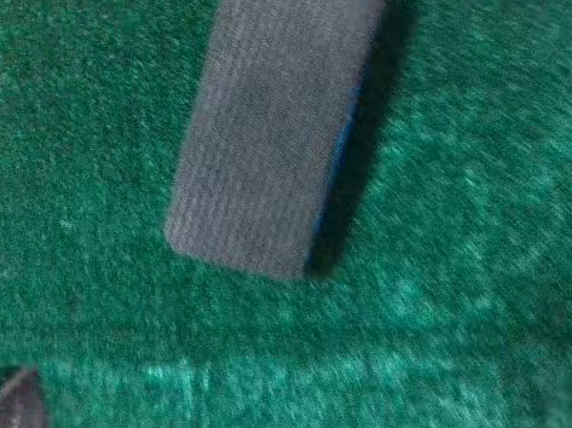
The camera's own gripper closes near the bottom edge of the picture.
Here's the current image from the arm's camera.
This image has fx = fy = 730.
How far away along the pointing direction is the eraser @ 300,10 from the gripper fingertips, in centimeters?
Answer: Approx. 16.4 cm
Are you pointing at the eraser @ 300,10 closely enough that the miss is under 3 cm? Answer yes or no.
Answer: No
